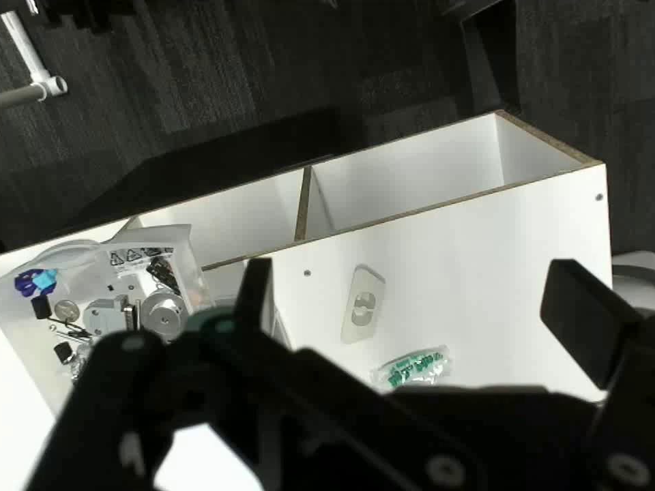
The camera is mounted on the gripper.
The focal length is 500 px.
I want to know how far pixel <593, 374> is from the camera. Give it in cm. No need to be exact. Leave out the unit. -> 13
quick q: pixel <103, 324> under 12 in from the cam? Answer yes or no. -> No.
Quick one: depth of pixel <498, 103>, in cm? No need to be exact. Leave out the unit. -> 122
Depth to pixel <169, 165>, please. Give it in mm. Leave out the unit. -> 1135
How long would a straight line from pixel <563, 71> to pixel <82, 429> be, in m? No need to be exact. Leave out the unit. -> 1.35
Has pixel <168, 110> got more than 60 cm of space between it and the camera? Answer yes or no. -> Yes.
